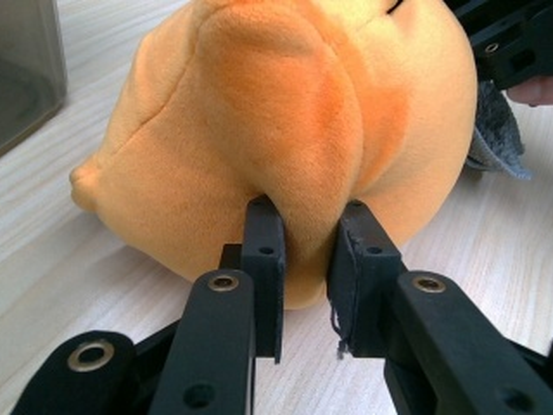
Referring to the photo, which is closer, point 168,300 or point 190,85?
point 190,85

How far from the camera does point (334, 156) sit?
0.088 metres

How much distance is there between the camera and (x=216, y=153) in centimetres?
9.7

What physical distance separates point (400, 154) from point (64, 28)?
249mm

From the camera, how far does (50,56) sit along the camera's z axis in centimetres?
18.0

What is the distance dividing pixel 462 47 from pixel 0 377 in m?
0.188

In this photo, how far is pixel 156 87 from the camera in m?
0.102

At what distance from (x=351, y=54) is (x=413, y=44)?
0.071 feet

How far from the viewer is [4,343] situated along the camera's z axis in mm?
129

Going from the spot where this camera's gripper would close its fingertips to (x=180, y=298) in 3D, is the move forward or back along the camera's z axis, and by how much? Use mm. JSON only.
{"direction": "forward", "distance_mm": 39}

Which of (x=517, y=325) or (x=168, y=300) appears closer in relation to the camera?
(x=168, y=300)

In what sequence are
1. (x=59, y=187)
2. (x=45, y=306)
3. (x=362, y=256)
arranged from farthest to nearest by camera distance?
(x=59, y=187) → (x=45, y=306) → (x=362, y=256)

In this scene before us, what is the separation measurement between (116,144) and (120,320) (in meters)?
0.067

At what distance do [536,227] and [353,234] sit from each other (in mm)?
188

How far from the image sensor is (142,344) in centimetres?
6.5

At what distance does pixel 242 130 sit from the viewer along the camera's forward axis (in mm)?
88

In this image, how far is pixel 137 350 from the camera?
0.209 feet

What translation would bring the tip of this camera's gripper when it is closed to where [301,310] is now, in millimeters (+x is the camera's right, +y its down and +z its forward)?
(2, 37, 47)

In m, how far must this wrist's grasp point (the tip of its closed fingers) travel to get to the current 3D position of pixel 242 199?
0.022

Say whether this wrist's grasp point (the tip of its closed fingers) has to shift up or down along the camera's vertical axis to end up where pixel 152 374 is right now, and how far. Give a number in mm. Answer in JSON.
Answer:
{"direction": "down", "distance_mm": 22}

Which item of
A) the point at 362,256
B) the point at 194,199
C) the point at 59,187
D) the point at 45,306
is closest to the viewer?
the point at 362,256

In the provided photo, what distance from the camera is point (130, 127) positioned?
0.115 metres

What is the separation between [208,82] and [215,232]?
0.044 m

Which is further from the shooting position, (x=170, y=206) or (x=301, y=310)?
(x=301, y=310)

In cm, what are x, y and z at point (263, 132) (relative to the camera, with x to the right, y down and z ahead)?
(-0.3, -1.7, 8.7)

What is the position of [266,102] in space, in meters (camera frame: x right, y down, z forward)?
(-0.002, -0.023, 0.084)

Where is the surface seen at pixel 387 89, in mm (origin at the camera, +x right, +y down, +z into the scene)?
(31, -33, 106)
